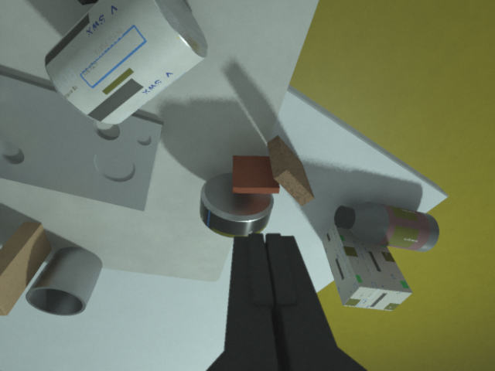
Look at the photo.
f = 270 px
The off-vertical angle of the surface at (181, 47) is 59 degrees.
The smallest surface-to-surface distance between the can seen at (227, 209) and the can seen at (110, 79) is 10.7 centimetres.
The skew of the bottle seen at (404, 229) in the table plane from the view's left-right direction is 15 degrees.
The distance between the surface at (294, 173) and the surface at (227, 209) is 7.9 centimetres.
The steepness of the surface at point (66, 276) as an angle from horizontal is 89 degrees.
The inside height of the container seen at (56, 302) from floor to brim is 6.2 centimetres.
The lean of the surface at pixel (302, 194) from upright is 89 degrees.
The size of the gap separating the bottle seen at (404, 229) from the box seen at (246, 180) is 11.1 centimetres.
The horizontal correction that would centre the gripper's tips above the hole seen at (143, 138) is 13.2 centimetres.
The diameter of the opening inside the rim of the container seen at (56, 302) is 7.0 centimetres.
